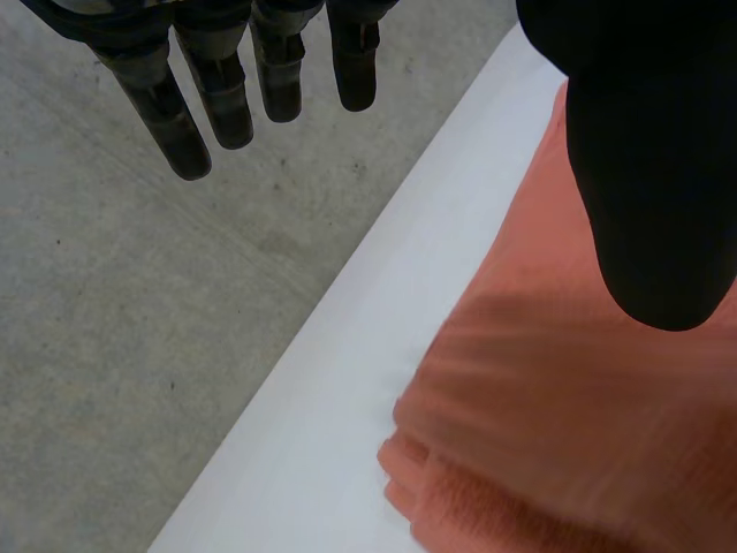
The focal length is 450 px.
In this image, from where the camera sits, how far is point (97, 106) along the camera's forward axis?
577 mm

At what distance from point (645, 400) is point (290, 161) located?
1.940 ft

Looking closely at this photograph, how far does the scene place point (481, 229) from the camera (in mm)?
387

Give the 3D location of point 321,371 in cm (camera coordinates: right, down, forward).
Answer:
(-5.0, 9.6, 47.7)

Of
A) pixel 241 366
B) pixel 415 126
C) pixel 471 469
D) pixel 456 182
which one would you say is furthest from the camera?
pixel 415 126

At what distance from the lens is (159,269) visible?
600 millimetres

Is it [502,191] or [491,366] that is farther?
[502,191]

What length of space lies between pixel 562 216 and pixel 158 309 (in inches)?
20.19

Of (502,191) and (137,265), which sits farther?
(137,265)

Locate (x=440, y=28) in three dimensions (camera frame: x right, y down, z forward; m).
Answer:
(0.125, -0.447, 0.795)

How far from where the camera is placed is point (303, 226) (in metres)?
0.683

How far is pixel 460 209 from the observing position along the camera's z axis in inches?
18.02

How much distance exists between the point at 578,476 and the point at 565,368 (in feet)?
0.178

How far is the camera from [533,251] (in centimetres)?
30.0

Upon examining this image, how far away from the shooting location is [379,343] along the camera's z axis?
0.405 meters

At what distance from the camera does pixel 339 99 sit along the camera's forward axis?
710 millimetres

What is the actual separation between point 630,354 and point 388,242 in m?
0.403

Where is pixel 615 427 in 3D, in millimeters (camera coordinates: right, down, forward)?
(101, 61, 185)

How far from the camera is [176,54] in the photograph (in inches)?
24.19

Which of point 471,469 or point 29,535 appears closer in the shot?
point 471,469

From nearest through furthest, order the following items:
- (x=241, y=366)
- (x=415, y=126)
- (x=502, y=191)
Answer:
(x=502, y=191)
(x=241, y=366)
(x=415, y=126)

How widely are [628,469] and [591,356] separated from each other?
0.188ft

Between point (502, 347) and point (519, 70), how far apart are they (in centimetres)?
48.8
